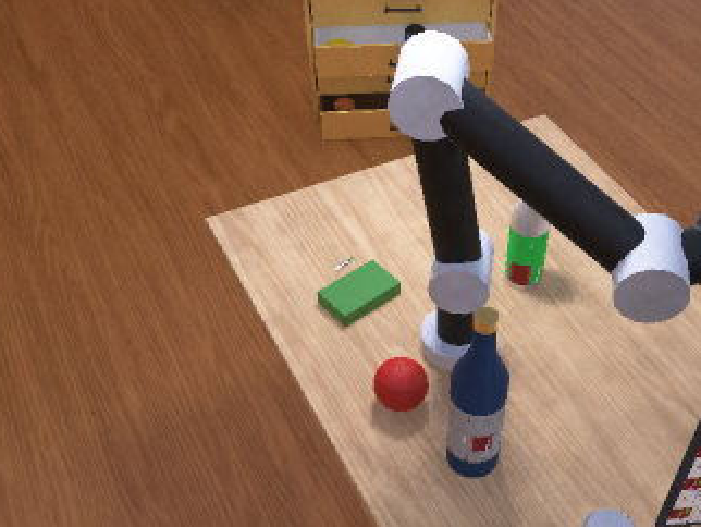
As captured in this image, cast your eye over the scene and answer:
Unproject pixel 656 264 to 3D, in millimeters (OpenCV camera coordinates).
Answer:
(341, -1, 943)

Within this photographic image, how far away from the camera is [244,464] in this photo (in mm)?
2300

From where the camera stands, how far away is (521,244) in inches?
54.92

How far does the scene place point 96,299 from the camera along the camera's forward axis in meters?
2.770

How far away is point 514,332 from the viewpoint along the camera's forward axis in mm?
1398

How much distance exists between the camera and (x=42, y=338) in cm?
266.3

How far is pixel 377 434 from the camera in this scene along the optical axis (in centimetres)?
126.7

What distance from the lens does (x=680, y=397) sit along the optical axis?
1283 mm

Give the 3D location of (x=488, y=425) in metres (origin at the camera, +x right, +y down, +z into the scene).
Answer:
(0.181, 0.213, 1.116)

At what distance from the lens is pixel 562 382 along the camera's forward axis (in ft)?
4.324

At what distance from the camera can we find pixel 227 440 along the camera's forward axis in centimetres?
235.9
